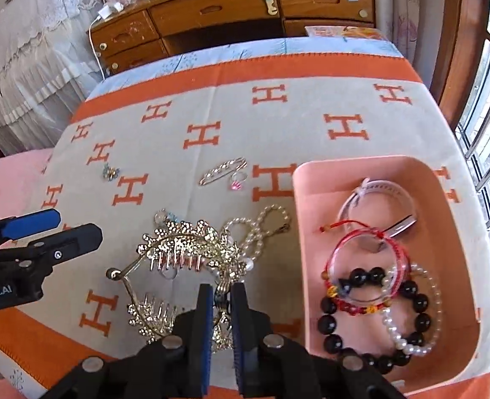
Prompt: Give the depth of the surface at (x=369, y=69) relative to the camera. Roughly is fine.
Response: The camera is separated from the surface at (x=369, y=69) by 33 cm.

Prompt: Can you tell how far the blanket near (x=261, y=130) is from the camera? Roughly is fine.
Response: The camera sees the blanket near (x=261, y=130) at a depth of 30 cm.

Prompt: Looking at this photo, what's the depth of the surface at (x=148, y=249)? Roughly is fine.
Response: From the lens, the surface at (x=148, y=249) is about 14 cm away.

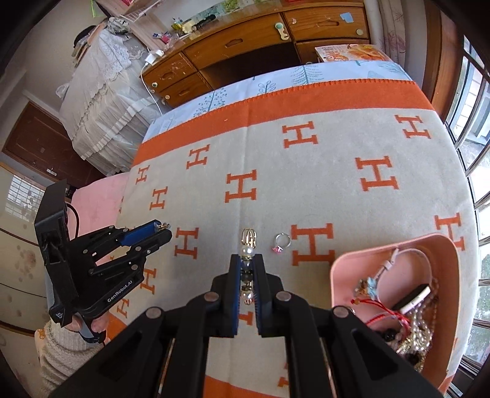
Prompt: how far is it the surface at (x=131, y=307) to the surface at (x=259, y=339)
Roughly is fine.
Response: The surface at (x=131, y=307) and the surface at (x=259, y=339) are 26 cm apart.

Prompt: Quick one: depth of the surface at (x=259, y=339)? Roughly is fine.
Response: The surface at (x=259, y=339) appears at a camera distance of 17 cm.

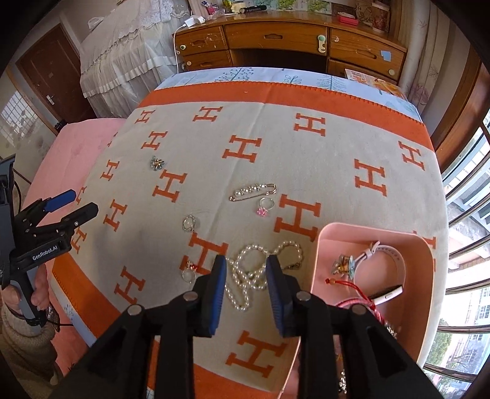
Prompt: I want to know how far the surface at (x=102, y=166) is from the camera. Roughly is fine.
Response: The camera sees the surface at (x=102, y=166) at a depth of 31 cm.

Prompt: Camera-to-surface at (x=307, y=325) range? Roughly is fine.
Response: The camera is separated from the surface at (x=307, y=325) by 6 cm.

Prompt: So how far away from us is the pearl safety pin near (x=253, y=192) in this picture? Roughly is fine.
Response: The camera's distance to the pearl safety pin near (x=253, y=192) comes out to 22 cm.

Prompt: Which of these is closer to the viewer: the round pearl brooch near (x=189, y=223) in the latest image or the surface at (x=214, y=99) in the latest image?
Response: Depth-wise, of the round pearl brooch near (x=189, y=223) in the latest image and the surface at (x=214, y=99) in the latest image, the nearer is the round pearl brooch near (x=189, y=223) in the latest image.

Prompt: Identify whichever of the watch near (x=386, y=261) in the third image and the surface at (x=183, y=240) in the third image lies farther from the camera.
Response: When the watch near (x=386, y=261) in the third image and the surface at (x=183, y=240) in the third image are compared by camera distance, the farther is the surface at (x=183, y=240) in the third image.

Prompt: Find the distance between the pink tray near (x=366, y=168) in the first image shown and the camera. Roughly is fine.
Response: Seen from the camera, the pink tray near (x=366, y=168) in the first image shown lies at a depth of 20 cm.

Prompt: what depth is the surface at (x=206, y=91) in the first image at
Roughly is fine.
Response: The scene depth at the surface at (x=206, y=91) in the first image is 37 cm.

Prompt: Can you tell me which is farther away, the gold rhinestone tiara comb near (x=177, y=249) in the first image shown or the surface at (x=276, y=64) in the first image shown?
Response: Comparing the surface at (x=276, y=64) in the first image shown and the gold rhinestone tiara comb near (x=177, y=249) in the first image shown, the more distant object is the surface at (x=276, y=64) in the first image shown.

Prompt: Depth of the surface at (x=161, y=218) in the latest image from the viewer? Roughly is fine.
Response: The depth of the surface at (x=161, y=218) in the latest image is 22 cm.

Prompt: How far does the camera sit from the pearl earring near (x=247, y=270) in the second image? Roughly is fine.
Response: Relative to the camera, the pearl earring near (x=247, y=270) in the second image sits at a depth of 12 cm.

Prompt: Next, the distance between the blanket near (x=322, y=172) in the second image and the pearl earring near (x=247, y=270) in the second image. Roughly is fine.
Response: The pearl earring near (x=247, y=270) in the second image lies at a distance from the blanket near (x=322, y=172) in the second image of about 15 cm.

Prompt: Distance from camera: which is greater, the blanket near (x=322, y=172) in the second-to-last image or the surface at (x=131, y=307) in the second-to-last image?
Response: Looking at the blanket near (x=322, y=172) in the second-to-last image and the surface at (x=131, y=307) in the second-to-last image, the one further back is the surface at (x=131, y=307) in the second-to-last image.

